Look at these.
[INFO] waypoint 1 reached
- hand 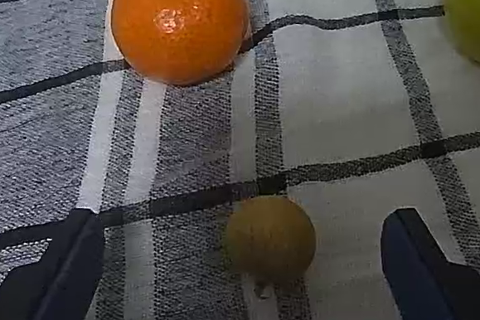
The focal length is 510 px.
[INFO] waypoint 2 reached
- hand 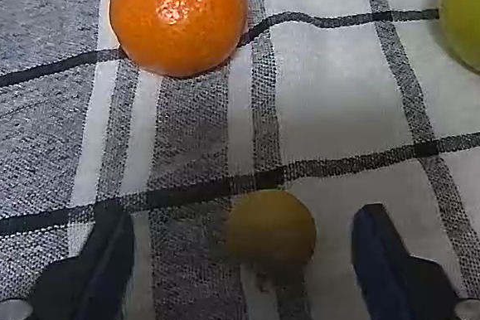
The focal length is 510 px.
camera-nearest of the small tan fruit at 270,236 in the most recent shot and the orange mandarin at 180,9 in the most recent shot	small tan fruit
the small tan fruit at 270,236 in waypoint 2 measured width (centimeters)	2.3
